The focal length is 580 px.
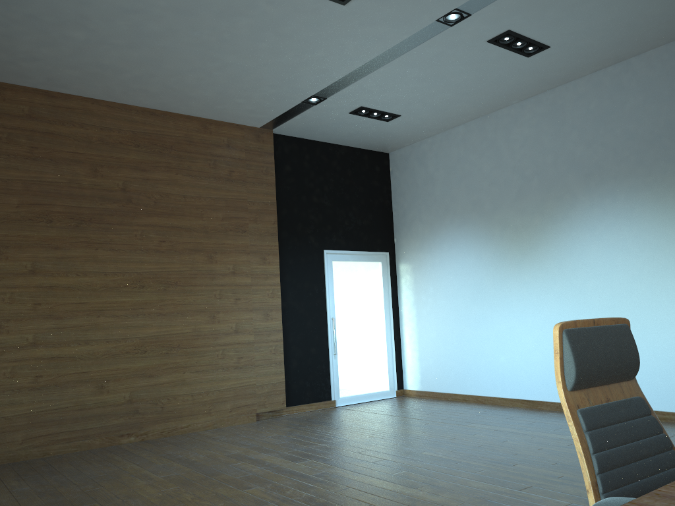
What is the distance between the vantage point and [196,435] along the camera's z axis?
6.44m

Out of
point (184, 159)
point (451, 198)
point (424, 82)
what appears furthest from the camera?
point (451, 198)

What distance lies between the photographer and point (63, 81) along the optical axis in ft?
19.2

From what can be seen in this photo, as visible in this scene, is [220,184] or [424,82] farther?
[220,184]

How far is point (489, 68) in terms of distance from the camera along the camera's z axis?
20.1 feet

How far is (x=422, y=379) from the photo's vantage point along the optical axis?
8454 millimetres

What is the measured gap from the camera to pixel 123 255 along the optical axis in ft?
20.8

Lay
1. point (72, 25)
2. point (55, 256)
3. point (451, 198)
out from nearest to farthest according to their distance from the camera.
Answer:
point (72, 25) → point (55, 256) → point (451, 198)

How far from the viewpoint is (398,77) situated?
6.21m

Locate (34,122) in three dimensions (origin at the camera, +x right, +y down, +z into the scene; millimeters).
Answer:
(-3082, -1600, 5943)

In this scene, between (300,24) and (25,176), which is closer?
(300,24)

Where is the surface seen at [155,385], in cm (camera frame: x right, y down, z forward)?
(-200, 116, 644)

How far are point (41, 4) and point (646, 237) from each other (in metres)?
5.84

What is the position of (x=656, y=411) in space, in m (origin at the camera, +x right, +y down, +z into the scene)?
(3.18, 1.31, 5.81)

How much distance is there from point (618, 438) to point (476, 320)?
19.7 feet

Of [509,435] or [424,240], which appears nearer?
[509,435]

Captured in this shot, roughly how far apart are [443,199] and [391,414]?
3052 mm

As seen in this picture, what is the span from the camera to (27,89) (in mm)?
5928

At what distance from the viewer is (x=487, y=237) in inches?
296

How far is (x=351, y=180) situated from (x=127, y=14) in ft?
14.2

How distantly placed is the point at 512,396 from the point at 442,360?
47.4 inches

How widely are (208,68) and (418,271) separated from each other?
4.19m

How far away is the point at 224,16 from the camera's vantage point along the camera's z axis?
15.8 feet
